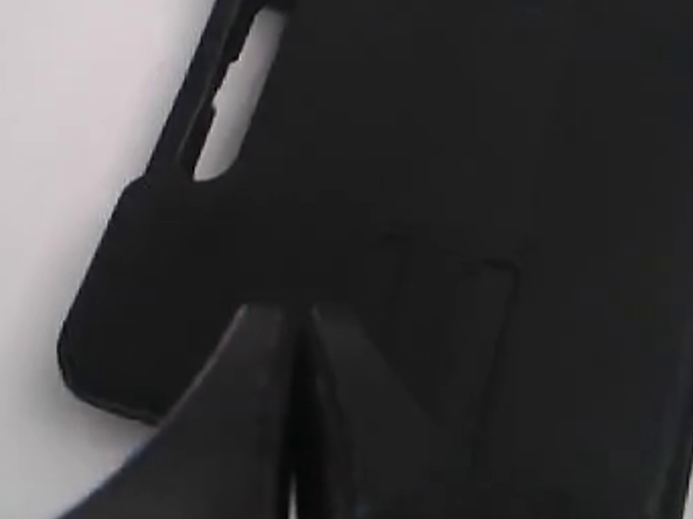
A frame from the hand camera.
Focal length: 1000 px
Which of the two, the point at (292, 7) or the point at (432, 266), is further from the camera? point at (292, 7)
Ranking the point at (15, 165) and the case located at (505, 69) by distance from the camera, which comes out farther? point at (15, 165)
How far do you reckon the point at (432, 266) is from the case located at (505, 69) (millimeters)? 84
Ranking the point at (442, 88) and the point at (608, 481) by distance from the camera, which comes out farther? point at (442, 88)
please estimate depth for the point at (458, 299)
I need it in millimeters. 351
Quick one: depth of the point at (90, 276) (millimeters)? 367
distance from the point at (458, 299) to the point at (90, 276) (millimeters)? 135
